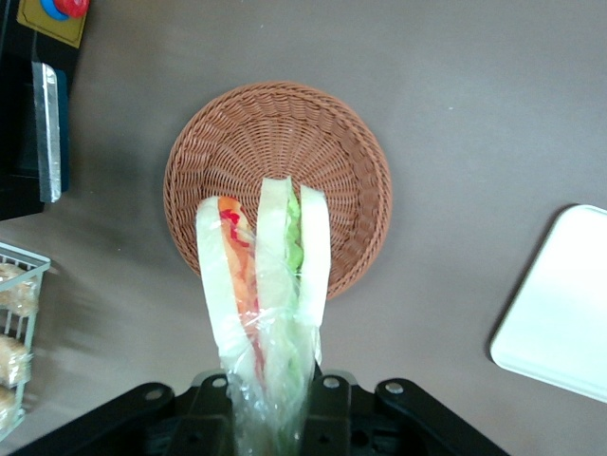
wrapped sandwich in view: Yes.
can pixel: No can in view.
